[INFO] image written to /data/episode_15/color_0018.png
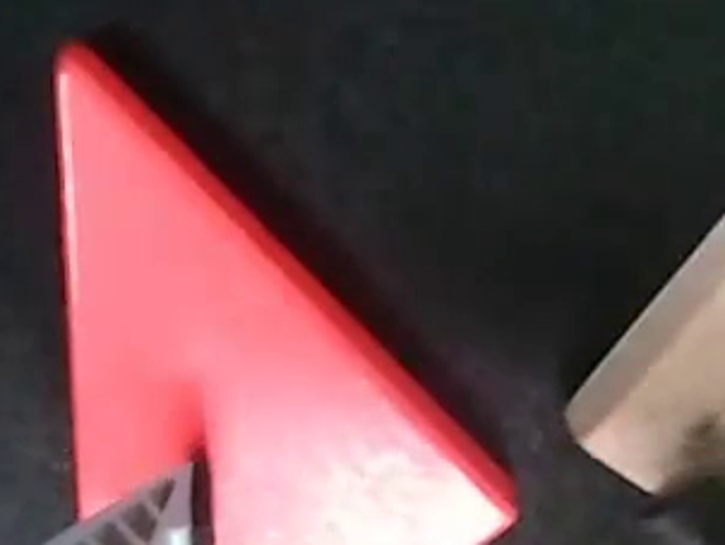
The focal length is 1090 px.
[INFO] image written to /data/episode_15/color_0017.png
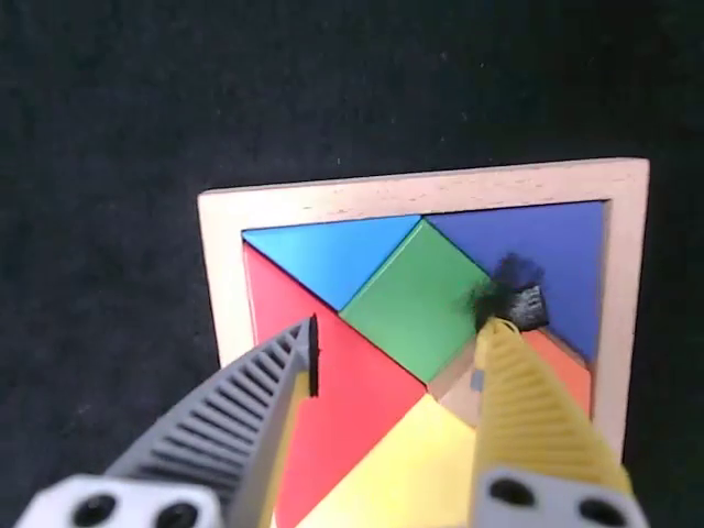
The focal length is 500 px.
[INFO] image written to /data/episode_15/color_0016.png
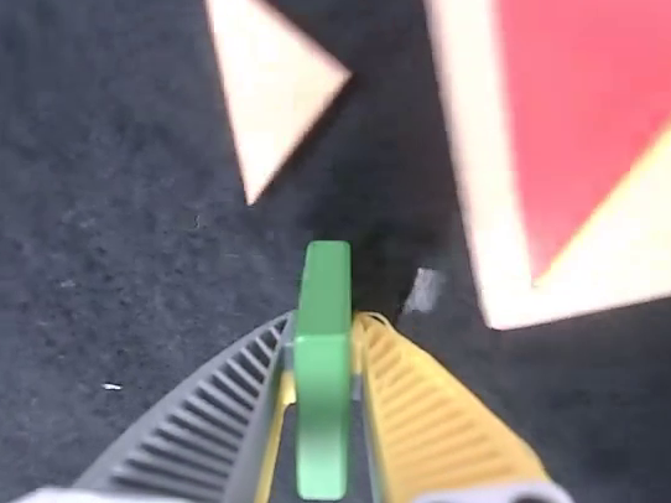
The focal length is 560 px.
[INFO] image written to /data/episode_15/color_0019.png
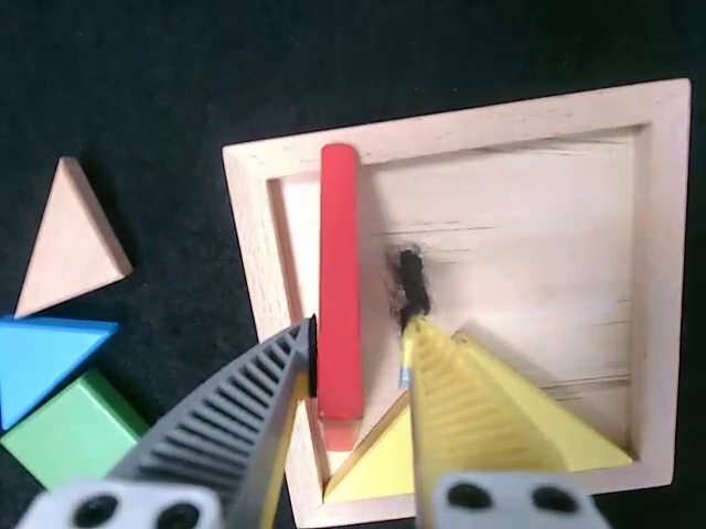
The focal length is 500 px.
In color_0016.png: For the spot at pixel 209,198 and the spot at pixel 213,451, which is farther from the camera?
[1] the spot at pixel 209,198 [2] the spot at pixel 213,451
1
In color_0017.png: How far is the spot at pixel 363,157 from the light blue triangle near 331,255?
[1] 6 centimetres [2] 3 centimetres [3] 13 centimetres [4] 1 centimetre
2
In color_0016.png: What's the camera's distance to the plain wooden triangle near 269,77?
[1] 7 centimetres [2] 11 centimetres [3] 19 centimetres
2
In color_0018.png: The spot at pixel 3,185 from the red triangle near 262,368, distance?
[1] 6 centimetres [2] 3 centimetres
2
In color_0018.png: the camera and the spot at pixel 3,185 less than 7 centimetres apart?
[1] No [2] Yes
1
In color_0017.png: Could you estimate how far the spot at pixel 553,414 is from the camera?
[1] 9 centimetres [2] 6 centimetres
1
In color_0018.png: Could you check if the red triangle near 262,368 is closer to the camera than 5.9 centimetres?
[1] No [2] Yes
1
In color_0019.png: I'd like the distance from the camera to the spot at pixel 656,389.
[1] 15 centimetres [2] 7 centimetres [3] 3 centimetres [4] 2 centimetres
1
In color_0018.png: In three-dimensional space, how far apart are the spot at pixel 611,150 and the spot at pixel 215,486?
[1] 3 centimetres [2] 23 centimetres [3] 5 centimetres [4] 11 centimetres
3
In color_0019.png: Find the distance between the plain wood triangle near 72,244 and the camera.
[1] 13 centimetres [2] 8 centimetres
1
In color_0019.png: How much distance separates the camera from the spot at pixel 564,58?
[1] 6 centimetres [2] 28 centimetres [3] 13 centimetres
3
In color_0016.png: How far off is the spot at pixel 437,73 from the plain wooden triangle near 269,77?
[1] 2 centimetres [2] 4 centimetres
2
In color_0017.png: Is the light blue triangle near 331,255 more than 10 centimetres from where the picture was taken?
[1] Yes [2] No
1
